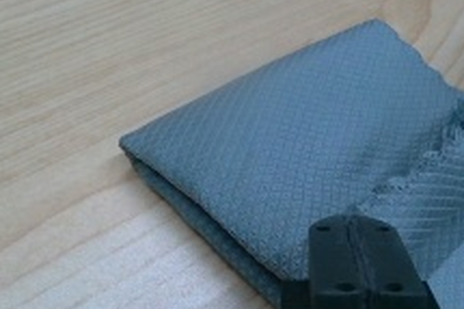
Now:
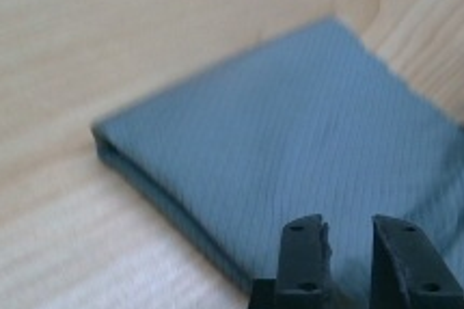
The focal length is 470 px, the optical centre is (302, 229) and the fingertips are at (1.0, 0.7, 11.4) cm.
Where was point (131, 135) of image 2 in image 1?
[162, 148]
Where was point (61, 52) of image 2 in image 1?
[101, 68]
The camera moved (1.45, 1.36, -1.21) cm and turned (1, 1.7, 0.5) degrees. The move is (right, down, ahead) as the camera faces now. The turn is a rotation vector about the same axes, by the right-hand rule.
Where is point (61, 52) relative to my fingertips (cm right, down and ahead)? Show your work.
In image 1: (101, 68)
Lens distortion: small
With the camera's turn undone = (101, 68) rotated by (-1, -1.7, -0.5) degrees = (84, 77)
Shift in y = 77 - 52 = 25 px
Pixels from centre = 77 - 229 = -152 px
Depth = (focal length * move down - pixels from centre * move ahead) / shift = (470 * 1.36 - (-152) * (-1.21)) / 25 = (639.2 - 183.92) / 25 = 455.28 / 25 = 18.2 cm
Right of the camera = (x - centre x) * depth / focal length = (61 - 302) * 18.2 / 470 = -9.3 cm
Down from the camera = (y - centre y) * depth / focal length = (52 - 229) * 18.2 / 470 = -6.9 cm
Offset = (right, down, depth) - fingertips = (-9.3, -6.9, 18.2) - (1.0, 0.7, 11.4) = (-10.3, -7.6, 6.8) cm
Between the fingers? no
